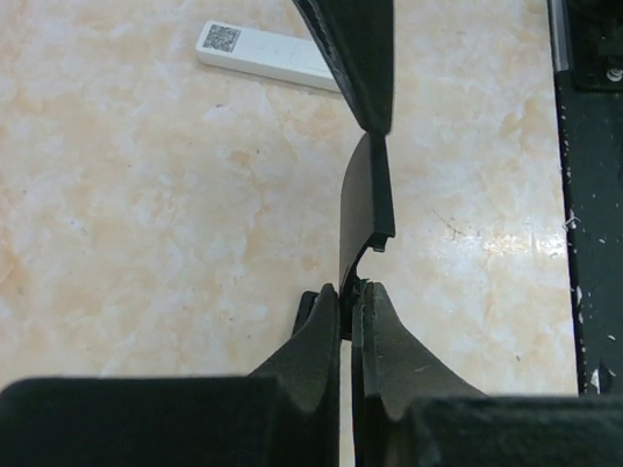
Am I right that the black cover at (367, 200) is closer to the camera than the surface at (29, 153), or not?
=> Yes
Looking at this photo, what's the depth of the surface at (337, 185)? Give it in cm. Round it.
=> 43 cm
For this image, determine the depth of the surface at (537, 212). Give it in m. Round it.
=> 0.40 m
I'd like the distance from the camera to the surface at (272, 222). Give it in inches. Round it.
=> 17 in
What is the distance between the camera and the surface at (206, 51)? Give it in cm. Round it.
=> 46 cm
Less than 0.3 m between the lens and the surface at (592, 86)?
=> No
